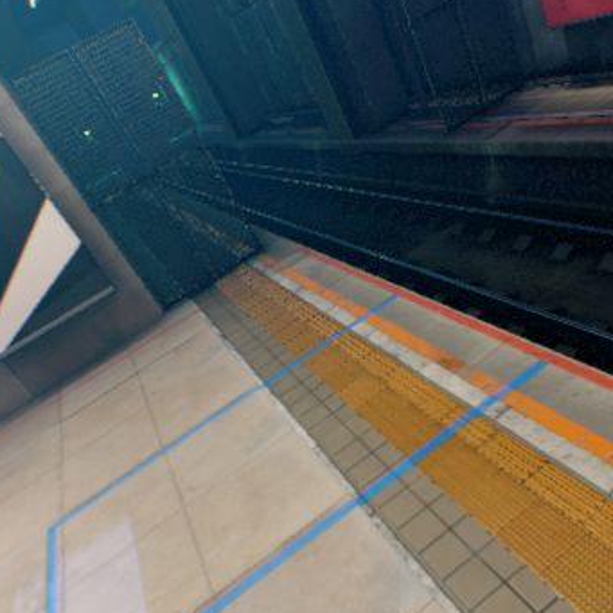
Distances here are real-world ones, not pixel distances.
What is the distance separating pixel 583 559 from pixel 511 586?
1.76 ft

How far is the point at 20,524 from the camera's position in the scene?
25.8 ft

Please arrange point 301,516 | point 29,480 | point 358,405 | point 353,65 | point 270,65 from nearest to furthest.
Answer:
1. point 301,516
2. point 358,405
3. point 29,480
4. point 353,65
5. point 270,65

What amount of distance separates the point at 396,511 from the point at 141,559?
2892mm

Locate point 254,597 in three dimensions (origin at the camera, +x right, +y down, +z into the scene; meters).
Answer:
(-0.44, 2.54, 4.82)

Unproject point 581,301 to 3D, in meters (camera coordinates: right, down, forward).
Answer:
(4.11, -0.06, 8.26)

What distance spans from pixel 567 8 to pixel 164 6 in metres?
21.9

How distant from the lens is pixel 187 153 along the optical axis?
39.3 feet

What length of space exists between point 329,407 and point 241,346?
3020 millimetres

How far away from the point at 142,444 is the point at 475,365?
4.76 meters

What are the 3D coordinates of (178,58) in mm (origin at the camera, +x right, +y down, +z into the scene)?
(-8679, -17112, 43332)

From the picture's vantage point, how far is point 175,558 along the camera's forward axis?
5.76 m

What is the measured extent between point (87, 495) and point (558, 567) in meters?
6.13

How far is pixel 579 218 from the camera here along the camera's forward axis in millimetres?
10549

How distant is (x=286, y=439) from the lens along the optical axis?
660cm

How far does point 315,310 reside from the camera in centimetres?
928

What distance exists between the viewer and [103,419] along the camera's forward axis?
9.49 m

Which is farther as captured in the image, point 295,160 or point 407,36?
point 295,160

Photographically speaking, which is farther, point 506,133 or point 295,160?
point 295,160

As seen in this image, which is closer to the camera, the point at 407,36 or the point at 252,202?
the point at 407,36

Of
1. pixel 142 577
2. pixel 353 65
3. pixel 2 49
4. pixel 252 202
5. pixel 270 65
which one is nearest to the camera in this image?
pixel 142 577

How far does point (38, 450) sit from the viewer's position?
966cm

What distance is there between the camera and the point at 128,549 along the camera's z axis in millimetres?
6261
